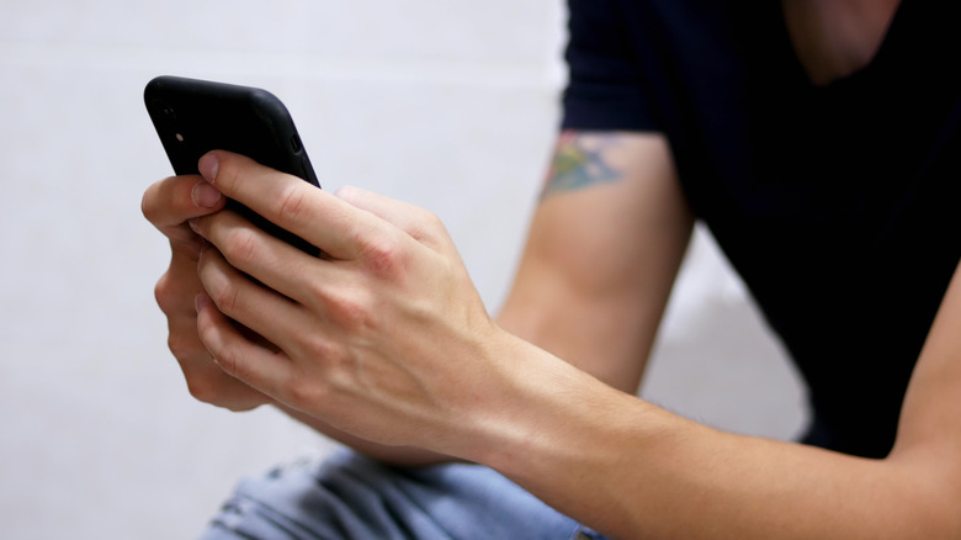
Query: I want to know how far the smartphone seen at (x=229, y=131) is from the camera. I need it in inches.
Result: 23.8
